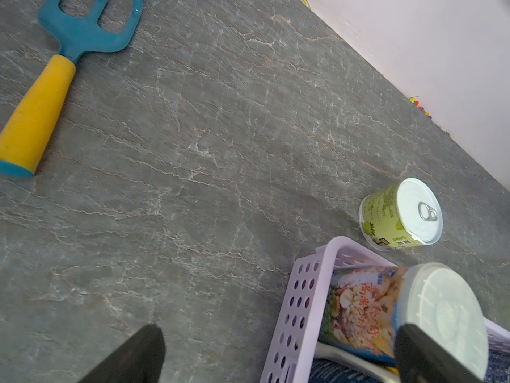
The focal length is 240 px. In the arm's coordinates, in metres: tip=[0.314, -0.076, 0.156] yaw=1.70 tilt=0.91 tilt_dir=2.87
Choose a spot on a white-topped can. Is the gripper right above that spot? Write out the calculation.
White-topped can: pixel (401, 220)
Going straight down, the gripper lands at: (203, 312)
Error right in the picture ~ 0.192 m
Error up in the picture ~ 0.084 m
Picture right, in the arm's axes = (cos(yaw), sin(yaw)) = (cos(1.70), sin(1.70)) = (-0.129, 0.992)
Picture up, in the arm's axes = (-sin(yaw), cos(yaw)) = (-0.992, -0.129)
Move = error right * picture right + error up * picture up = 0.192 * (-0.129, 0.992) + 0.084 * (-0.992, -0.129) = (-0.108, 0.180) m
Target = tip + move = (0.314, -0.076) + (-0.108, 0.180) = (0.206, 0.104) m
Distance to move = sqrt((-0.108)**2 + 0.180**2) = 0.210 m
Lined up (within 0.02 m)? 0.210 >= 0.02, so no
